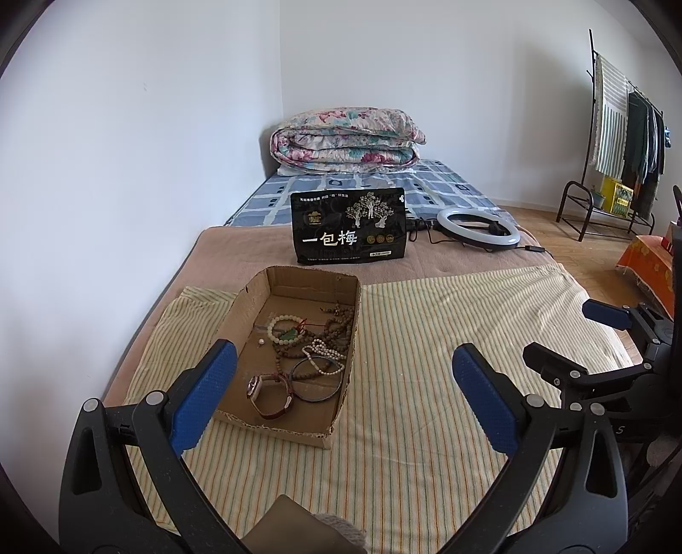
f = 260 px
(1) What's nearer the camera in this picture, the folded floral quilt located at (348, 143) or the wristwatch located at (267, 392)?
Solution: The wristwatch.
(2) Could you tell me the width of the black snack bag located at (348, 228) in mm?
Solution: 153 mm.
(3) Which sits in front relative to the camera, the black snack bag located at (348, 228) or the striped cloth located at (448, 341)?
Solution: The striped cloth.
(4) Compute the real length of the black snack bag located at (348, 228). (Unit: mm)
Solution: 237 mm.
